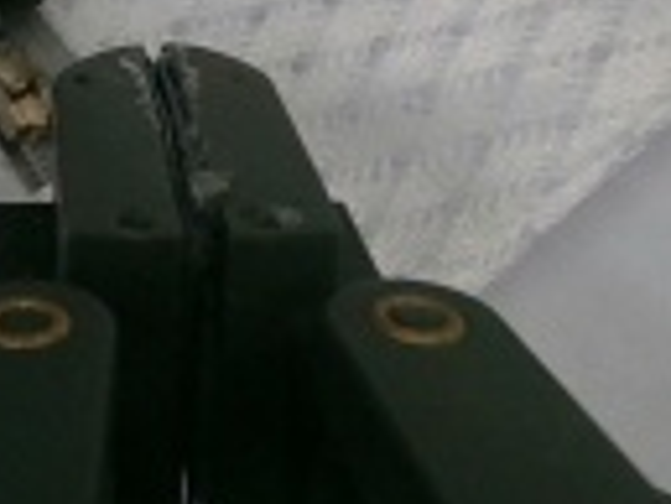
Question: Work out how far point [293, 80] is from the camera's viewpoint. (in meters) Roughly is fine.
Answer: 0.12 m

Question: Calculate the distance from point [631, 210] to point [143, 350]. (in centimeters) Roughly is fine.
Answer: 6 cm

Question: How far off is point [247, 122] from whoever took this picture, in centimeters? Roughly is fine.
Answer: 9 cm

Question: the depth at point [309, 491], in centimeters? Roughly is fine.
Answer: 8 cm

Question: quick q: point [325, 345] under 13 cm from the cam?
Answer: yes

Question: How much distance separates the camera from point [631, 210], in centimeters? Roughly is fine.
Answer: 12 cm

